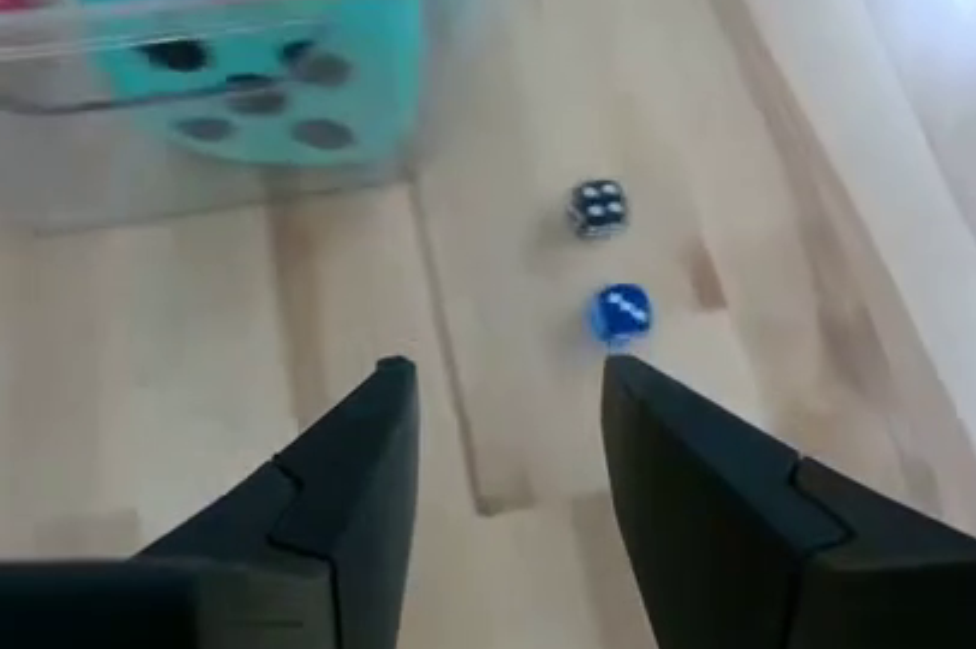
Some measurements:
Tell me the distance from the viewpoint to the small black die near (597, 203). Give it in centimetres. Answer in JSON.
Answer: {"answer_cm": 23.2}
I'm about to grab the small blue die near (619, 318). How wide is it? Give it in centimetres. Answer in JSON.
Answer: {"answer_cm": 1.8}
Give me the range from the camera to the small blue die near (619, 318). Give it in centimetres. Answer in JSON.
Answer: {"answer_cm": 22.0}
